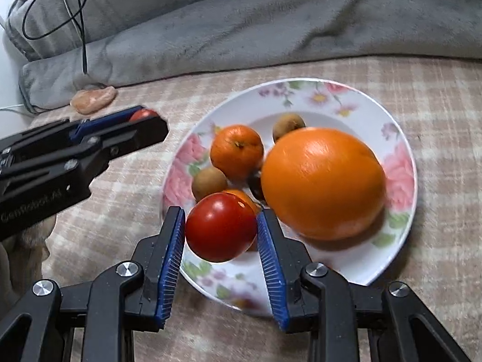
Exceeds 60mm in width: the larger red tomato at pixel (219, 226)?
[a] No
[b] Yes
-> a
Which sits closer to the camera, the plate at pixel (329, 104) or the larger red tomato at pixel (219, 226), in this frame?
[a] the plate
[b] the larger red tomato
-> b
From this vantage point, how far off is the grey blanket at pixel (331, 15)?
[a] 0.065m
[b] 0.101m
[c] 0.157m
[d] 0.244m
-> d
